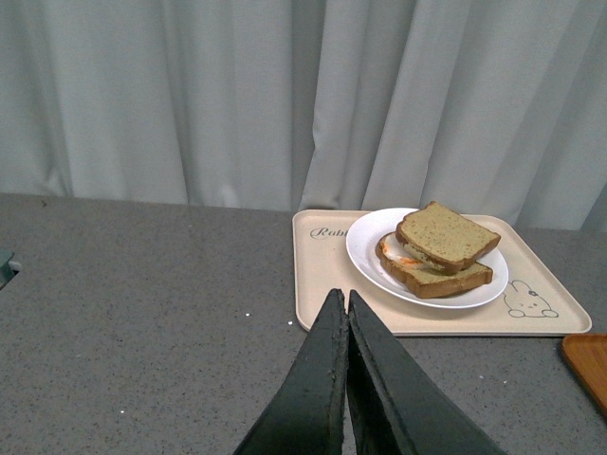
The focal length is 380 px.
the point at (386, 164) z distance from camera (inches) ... 23.9
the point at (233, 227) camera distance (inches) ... 24.4
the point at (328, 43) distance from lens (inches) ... 19.6
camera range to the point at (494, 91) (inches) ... 21.4
